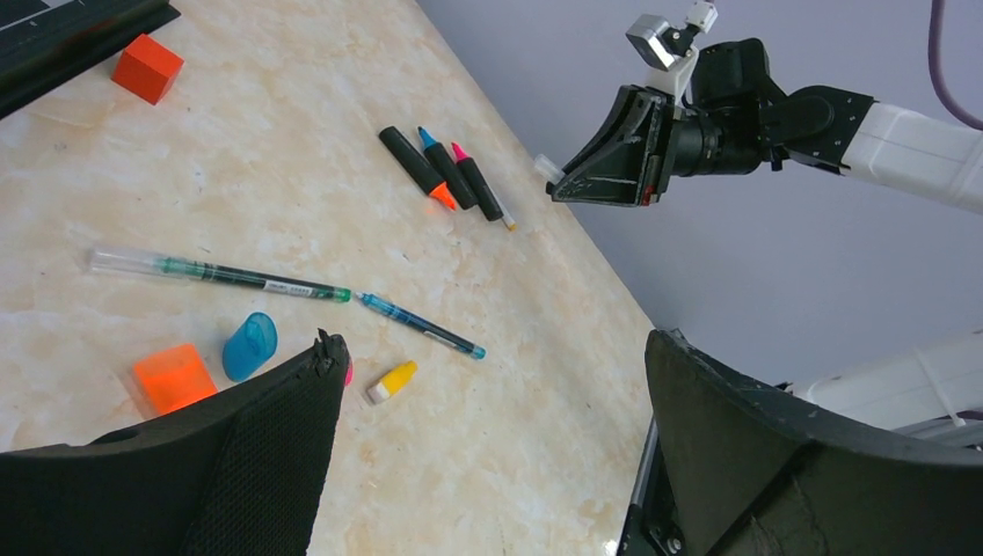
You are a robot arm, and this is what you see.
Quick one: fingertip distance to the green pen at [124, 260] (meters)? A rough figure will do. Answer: 0.22 meters.
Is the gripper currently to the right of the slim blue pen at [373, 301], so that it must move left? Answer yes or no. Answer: Yes
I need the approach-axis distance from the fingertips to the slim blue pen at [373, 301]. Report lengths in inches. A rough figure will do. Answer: Roughly 5 inches ahead of the tips.
